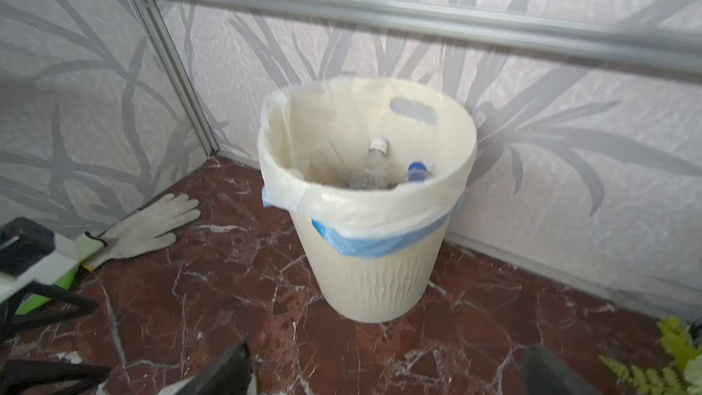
The gripper's remaining advance to be level with the bin @ x=372, y=243 is 168 mm.
